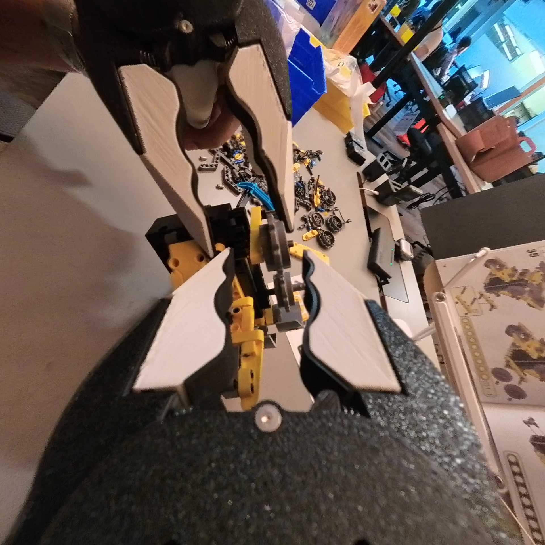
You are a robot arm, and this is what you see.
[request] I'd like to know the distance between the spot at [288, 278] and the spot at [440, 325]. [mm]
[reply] 258 mm.
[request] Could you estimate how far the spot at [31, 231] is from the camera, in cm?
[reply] 21.2 cm.
